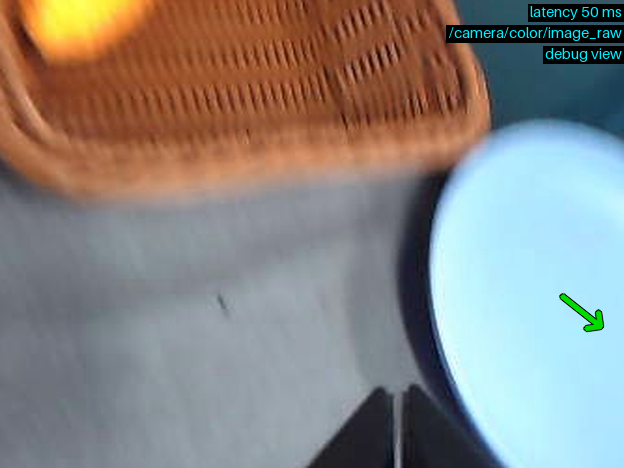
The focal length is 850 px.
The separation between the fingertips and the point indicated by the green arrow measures 316 mm.
